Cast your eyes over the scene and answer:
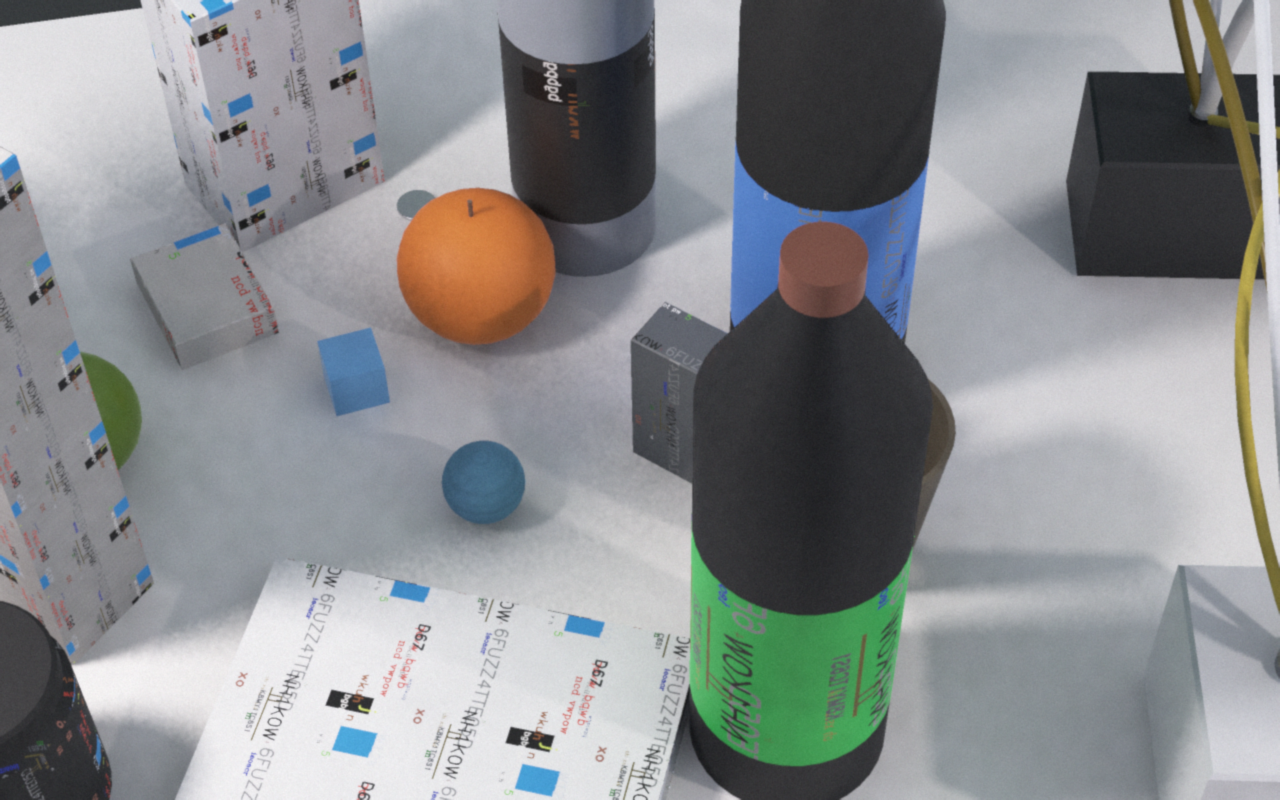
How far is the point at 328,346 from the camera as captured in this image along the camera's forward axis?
110.2cm

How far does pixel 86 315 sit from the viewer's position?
115.4 centimetres

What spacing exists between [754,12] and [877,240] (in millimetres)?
127

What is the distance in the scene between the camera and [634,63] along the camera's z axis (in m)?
1.066

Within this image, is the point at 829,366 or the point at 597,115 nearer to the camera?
the point at 829,366

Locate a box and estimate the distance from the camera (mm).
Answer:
(204, 296), 1133 mm

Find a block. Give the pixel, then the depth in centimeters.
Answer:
(353, 371), 109.2 centimeters

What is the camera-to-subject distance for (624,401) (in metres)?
1.114

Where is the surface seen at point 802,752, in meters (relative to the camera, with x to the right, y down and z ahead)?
(0.068, 0.147, 0.929)

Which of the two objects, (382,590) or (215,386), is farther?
(215,386)

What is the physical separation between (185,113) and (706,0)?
0.329 m

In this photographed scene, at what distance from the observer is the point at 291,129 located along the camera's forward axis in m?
1.141

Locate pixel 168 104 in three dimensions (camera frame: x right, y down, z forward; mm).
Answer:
(-246, -154, 1160)

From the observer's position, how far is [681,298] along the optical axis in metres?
1.157

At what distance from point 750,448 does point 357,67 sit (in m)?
0.440

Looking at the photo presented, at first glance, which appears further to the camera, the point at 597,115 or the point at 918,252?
the point at 918,252

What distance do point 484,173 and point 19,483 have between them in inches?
14.83

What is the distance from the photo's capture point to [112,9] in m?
2.282

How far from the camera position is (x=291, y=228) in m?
1.191
